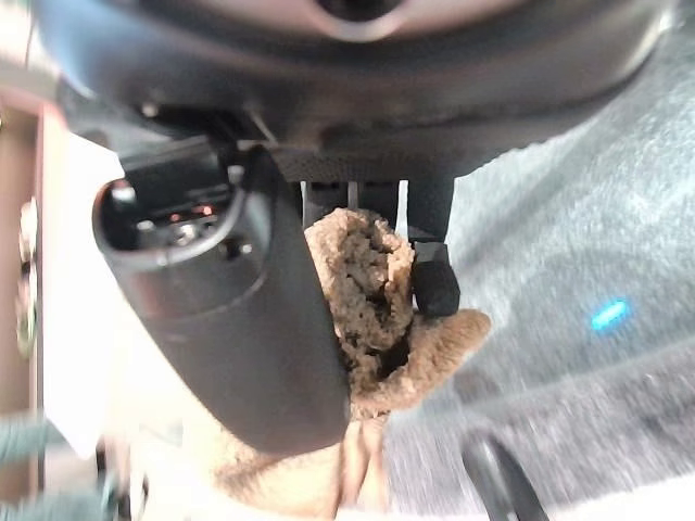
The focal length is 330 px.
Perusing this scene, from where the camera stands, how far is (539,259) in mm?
415

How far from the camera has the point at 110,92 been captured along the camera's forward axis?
0.151 ft

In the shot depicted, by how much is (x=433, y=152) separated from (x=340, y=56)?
2.7 centimetres

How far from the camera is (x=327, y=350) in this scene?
0.072 m

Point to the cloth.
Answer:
(375, 314)

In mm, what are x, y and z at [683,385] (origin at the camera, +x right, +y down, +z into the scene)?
(332, 113, 314)

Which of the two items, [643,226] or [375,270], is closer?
[375,270]

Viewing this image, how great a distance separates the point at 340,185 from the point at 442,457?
1.628 ft

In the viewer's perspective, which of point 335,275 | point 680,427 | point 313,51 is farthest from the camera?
point 680,427

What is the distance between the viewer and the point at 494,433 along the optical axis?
432mm

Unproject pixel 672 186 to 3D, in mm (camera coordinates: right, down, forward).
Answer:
(341, -89, 336)

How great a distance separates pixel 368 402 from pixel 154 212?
0.231 ft

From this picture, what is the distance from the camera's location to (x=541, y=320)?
405 millimetres

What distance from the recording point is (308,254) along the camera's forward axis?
6.3 centimetres

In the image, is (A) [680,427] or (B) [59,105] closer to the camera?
(B) [59,105]

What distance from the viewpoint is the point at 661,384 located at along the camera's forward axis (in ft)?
1.067

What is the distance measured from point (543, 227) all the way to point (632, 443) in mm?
254

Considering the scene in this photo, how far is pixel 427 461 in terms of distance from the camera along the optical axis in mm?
493
